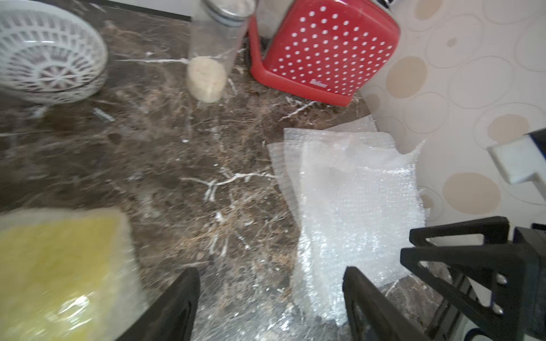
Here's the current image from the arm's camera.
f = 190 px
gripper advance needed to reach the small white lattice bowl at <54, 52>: 8 in.
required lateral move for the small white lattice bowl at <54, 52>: Left.
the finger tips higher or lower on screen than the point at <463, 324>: Higher.
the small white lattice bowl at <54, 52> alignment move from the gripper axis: Left by 11 in, then up by 4 in.
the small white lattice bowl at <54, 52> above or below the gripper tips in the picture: Above.
